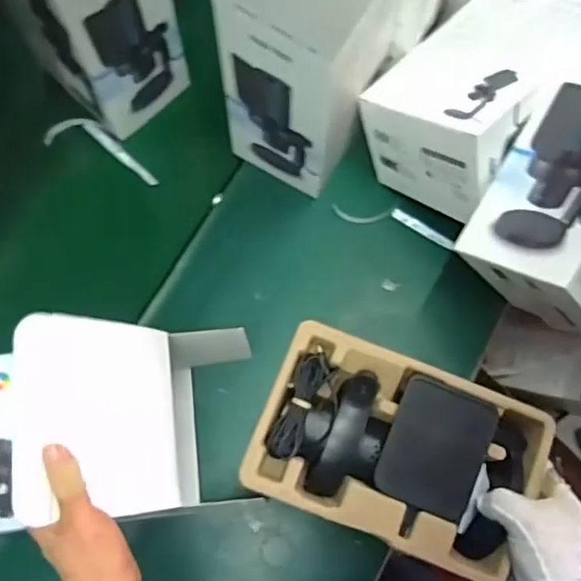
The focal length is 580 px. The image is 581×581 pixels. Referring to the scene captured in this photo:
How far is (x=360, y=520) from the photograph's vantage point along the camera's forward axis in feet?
1.48

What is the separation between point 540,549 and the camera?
16.75 inches

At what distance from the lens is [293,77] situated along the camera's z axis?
511 mm

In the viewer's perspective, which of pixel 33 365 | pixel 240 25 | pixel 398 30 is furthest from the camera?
pixel 398 30

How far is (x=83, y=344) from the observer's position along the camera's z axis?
436 mm

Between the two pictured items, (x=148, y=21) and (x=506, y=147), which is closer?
(x=506, y=147)

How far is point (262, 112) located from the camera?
1.932ft

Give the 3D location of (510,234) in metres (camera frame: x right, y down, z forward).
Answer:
(0.197, -0.049, 0.520)

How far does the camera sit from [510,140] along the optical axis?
1.813ft

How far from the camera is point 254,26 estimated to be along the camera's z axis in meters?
0.48

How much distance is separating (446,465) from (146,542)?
11.99 inches

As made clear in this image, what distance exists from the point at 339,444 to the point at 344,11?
1.263 ft

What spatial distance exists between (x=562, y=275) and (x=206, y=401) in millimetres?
364

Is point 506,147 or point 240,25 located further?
point 506,147

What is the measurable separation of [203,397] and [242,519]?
13.1 cm

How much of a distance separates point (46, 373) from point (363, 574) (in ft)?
1.18

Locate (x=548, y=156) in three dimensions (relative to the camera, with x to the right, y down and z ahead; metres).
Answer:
(0.232, -0.120, 0.527)

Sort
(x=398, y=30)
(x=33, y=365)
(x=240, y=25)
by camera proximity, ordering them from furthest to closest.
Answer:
(x=398, y=30) > (x=240, y=25) > (x=33, y=365)

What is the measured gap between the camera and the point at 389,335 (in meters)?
0.65

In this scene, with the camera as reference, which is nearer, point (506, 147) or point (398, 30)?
point (506, 147)

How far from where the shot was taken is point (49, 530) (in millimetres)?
376

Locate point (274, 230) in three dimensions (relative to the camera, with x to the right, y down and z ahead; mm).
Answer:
(-18, -68, 668)

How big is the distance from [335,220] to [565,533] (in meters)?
0.40
